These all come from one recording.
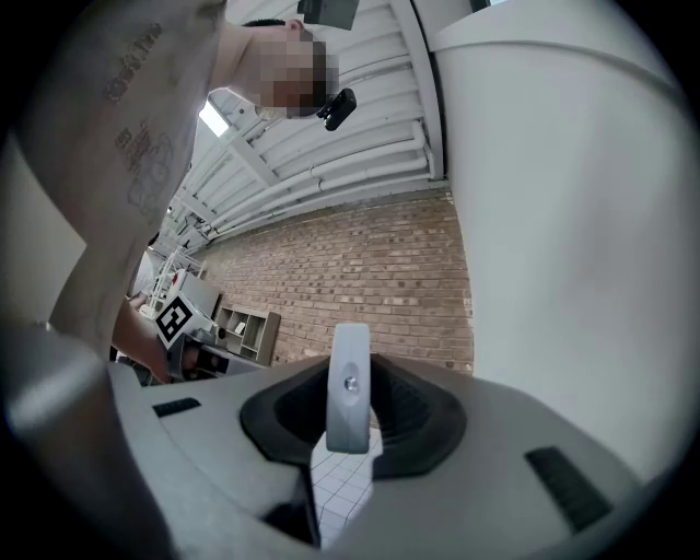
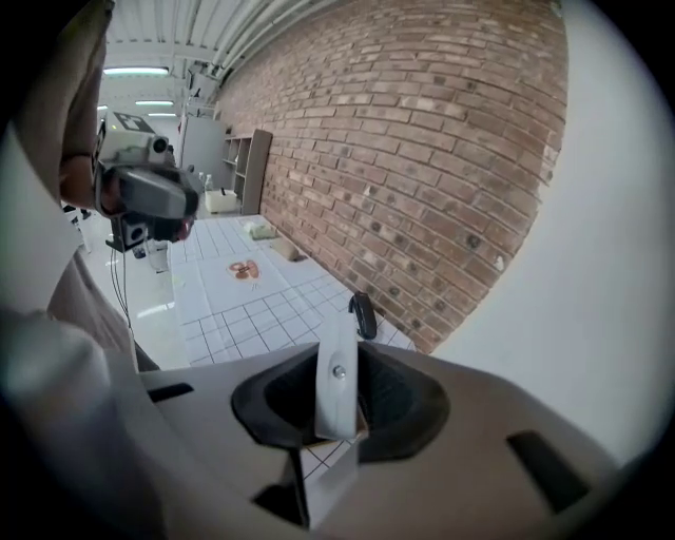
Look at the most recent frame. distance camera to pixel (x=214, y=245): 64 centimetres.
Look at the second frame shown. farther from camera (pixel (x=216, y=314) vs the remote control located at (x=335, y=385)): Pixel (x=216, y=314).
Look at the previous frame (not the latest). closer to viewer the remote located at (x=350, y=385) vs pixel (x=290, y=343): The remote located at (x=350, y=385).
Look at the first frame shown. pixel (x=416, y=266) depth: 107 centimetres.
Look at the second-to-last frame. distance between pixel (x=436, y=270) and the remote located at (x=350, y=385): 108 centimetres.
